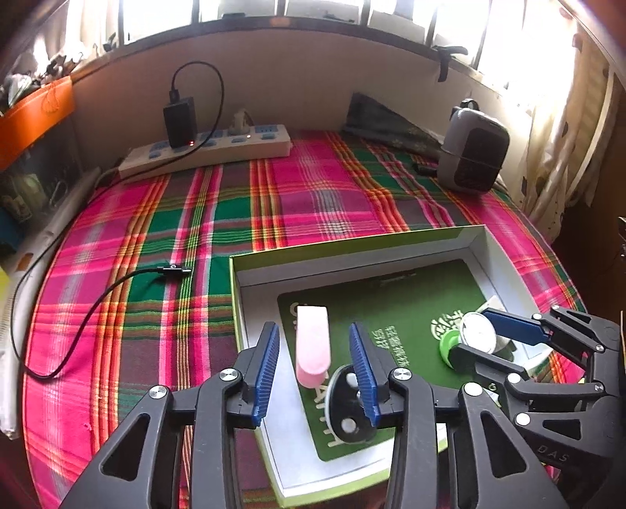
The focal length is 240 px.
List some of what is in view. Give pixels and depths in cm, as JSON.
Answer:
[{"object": "black disc", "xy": [349, 407], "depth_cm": 10.9}]

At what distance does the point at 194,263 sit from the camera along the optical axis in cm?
18.2

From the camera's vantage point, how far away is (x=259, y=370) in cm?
8.1

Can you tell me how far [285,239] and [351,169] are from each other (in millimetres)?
162

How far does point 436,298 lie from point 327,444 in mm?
140

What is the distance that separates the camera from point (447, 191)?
308 millimetres

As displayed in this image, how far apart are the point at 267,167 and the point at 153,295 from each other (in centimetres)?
20.6

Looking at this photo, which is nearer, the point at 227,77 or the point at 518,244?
the point at 518,244

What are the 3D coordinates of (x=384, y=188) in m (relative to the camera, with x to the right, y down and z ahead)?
(0.089, -0.096, 0.278)

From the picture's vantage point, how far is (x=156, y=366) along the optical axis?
0.418 ft

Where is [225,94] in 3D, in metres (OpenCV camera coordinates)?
(-0.140, -0.276, 0.299)

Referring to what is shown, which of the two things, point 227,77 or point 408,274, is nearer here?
point 408,274

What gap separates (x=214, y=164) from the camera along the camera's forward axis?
0.942 ft

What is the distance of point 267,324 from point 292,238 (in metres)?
0.109

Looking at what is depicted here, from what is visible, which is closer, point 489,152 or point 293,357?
point 293,357

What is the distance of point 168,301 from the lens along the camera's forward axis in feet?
0.521

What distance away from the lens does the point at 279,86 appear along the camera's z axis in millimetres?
311

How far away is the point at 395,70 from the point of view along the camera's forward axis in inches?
12.06
